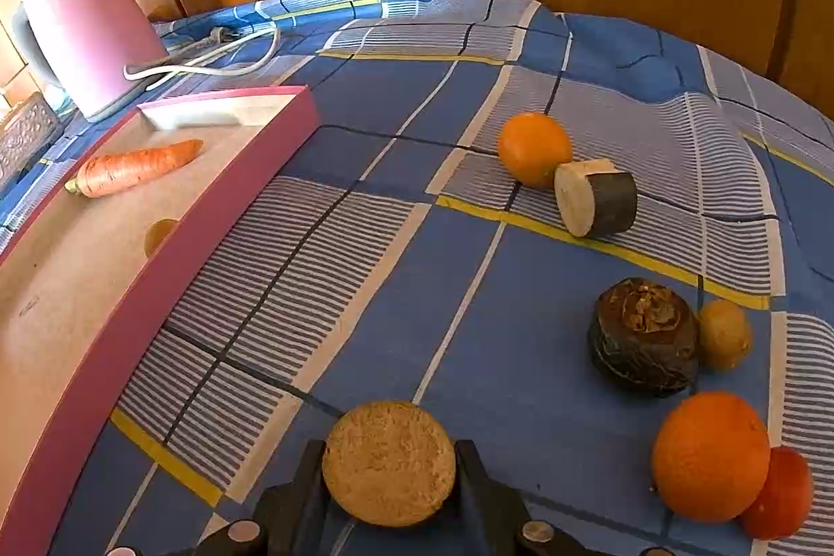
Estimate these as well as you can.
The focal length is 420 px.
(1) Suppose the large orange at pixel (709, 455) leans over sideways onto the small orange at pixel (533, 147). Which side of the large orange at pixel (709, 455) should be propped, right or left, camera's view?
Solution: left
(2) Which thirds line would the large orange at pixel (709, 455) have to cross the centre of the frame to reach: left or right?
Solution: left
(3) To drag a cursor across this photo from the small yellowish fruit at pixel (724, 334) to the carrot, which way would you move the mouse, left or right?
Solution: left
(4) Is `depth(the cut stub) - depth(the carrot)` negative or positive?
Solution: negative
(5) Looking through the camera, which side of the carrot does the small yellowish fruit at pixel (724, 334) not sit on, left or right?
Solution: left
